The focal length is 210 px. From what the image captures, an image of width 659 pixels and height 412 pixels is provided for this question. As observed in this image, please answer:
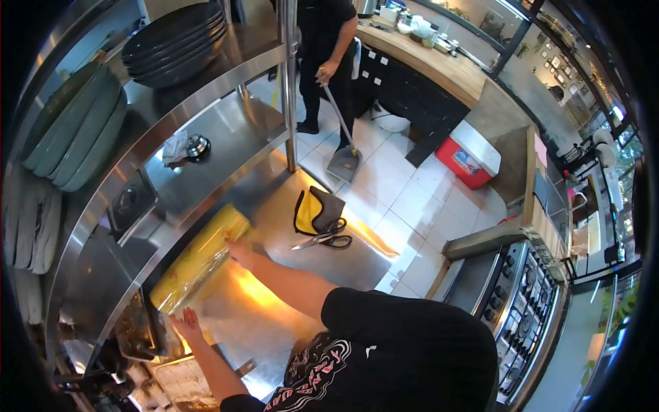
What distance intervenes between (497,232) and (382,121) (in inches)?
55.64

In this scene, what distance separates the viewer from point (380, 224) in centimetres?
157.5

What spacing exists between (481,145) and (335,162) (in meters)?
1.367

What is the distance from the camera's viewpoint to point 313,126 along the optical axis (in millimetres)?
1652

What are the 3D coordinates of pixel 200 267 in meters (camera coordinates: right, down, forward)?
(-0.389, 0.195, 0.557)

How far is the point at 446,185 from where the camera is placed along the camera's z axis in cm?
172.3

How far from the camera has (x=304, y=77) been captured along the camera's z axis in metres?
1.267

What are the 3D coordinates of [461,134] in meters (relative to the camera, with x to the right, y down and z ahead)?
(1.208, -0.627, 1.514)

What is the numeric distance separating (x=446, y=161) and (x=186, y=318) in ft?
7.030

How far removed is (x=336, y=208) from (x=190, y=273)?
0.541 m

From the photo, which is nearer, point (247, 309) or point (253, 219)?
point (247, 309)

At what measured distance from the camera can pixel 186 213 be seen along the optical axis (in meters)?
0.465

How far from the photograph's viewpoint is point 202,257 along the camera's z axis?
566 mm

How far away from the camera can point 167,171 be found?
1.538 ft

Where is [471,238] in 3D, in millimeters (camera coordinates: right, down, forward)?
(1026, 234, 1218)

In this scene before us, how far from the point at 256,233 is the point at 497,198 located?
2346mm

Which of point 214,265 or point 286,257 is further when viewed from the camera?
point 286,257

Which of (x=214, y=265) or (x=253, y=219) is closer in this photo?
(x=214, y=265)

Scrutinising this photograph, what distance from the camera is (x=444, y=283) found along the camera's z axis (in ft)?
4.206

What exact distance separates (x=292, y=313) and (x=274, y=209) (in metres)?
0.364

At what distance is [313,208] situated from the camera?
73.3 cm
